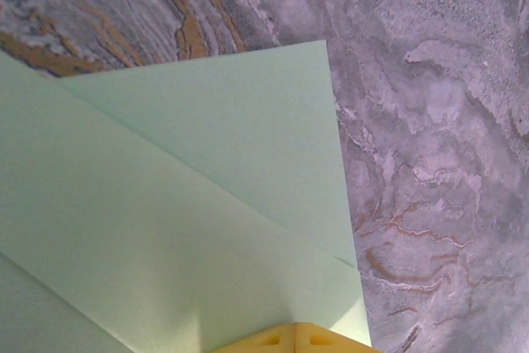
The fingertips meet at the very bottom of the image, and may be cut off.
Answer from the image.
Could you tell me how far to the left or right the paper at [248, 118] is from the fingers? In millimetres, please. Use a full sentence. Laterally, the paper at [248, 118] lies away from the gripper tips by 9 millimetres left.
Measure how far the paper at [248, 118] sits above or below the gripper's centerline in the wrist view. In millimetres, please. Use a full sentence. The up/down offset of the paper at [248, 118] from the tool axis, in the gripper's frame, is 58 millimetres up.
